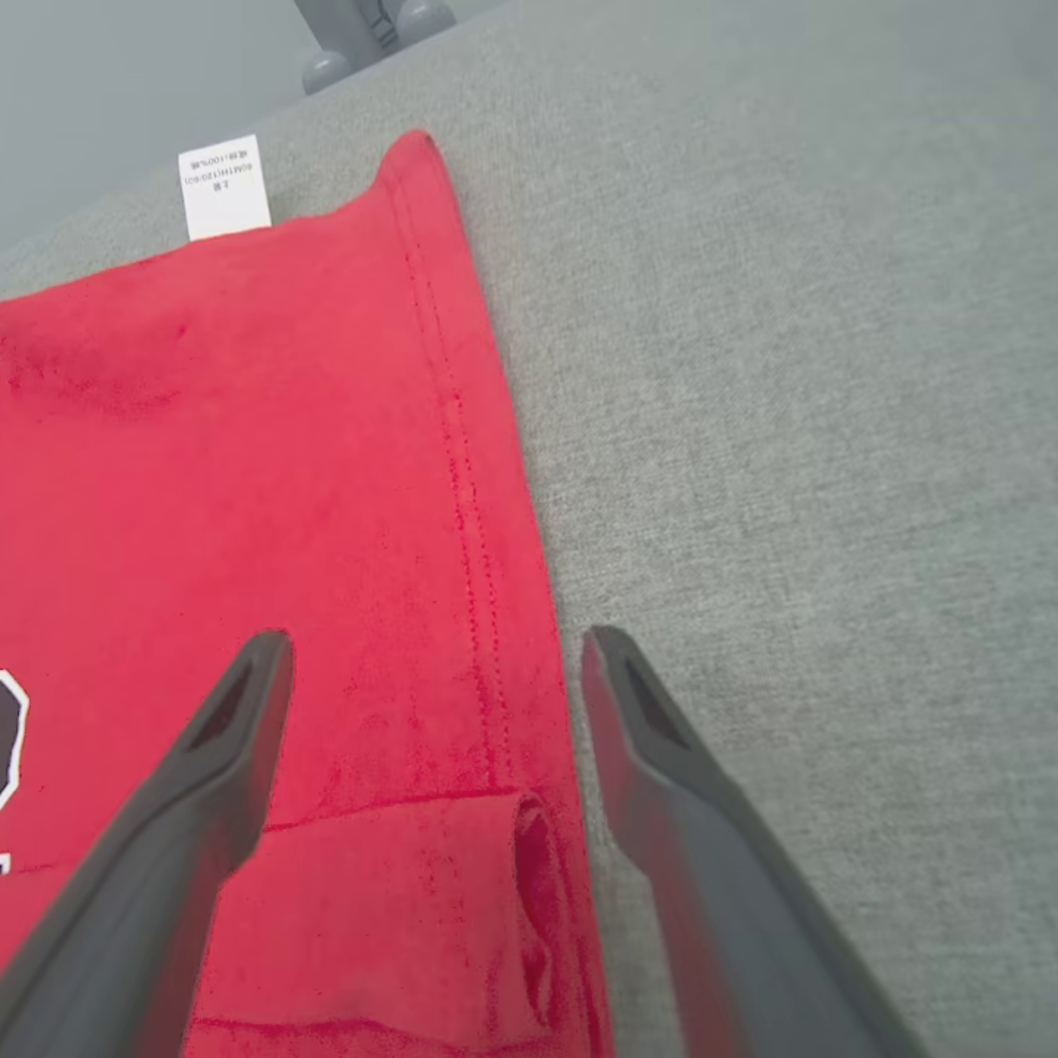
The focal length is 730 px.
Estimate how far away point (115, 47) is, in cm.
49.1
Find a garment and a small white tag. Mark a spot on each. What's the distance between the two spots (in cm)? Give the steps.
Garment: pixel (197, 465), depth ≈ 19.1 cm
Small white tag: pixel (224, 178), depth ≈ 21.8 cm
Gap across the image ≈ 9.2 cm
Depth gap = 21.8 − 19.1 = 2.7 cm
Total distance = √(gap across the image² + depth gap²) = √(9.2² + 2.7²) = 9.6 cm
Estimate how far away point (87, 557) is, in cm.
19.7
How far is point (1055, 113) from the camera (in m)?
0.14
